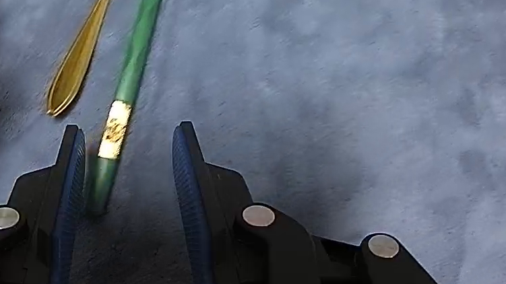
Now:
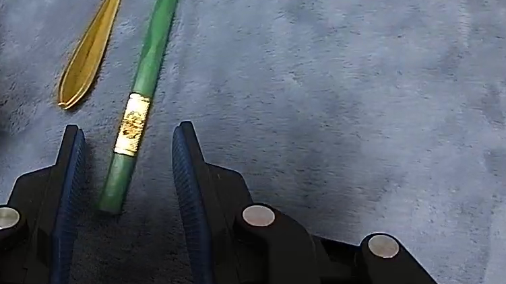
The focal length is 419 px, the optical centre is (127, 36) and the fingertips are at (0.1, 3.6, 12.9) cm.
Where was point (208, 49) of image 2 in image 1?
[186, 59]
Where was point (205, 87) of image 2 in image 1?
[183, 95]
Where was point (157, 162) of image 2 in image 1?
[139, 165]
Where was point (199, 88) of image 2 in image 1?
[177, 95]
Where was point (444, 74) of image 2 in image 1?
[417, 78]
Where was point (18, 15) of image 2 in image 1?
[11, 29]
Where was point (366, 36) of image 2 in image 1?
[339, 44]
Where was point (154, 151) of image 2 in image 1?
[136, 155]
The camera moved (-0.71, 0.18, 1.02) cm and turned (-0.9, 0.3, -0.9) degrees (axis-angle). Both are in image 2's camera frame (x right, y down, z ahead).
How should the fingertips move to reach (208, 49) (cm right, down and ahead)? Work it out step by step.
In image 1: (186, 59)
Lens distortion: small
Corrected for the turn = (186, 59) rotated by (0.9, -0.3, 0.9) degrees = (183, 53)
Disparity in x = 183 - 208 = -25 px
Pixels from centre = 183 - 127 = 56 px
Depth = (focal length · move right - pixels from centre · move ahead) / disparity = (419 · (-0.71) - 56 · 1.02) / (-25) = (-297.49 - 57.12) / (-25) = -354.61 / (-25) = 14.2 cm
Right of the camera = (x - centre x) · depth / focal length = (208 - 127) · 14.2 / 419 = 2.7 cm
Down from the camera = (y - centre y) · depth / focal length = (49 - 36) · 14.2 / 419 = 0.4 cm
From the fingertips = (right, down, depth) - fingertips = (2.7, 0.4, 14.2) - (0.1, 3.6, 12.9) = (2.6, -3.2, 1.3) cm
Between the fingers? no
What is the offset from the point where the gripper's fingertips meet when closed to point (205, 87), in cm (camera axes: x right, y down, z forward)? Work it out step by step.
In image 1: (183, 95)
Lens distortion: small
Corrected for the turn = (183, 95) rotated by (0.9, -0.3, 0.9) degrees = (180, 89)
Disparity in x = 180 - 205 = -25 px
Pixels from centre = 180 - 127 = 53 px
Depth = (focal length · move right - pixels from centre · move ahead) / disparity = (419 · (-0.71) - 53 · 1.02) / (-25) = (-297.49 - 54.06) / (-25) = -351.55 / (-25) = 14.1 cm
Right of the camera = (x - centre x) · depth / focal length = (205 - 127) · 14.1 / 419 = 2.6 cm
Down from the camera = (y - centre y) · depth / focal length = (87 - 36) · 14.1 / 419 = 1.7 cm
From the fingertips = (right, down, depth) - fingertips = (2.6, 1.7, 14.1) - (0.1, 3.6, 12.9) = (2.5, -1.9, 1.2) cm
Between the fingers? no
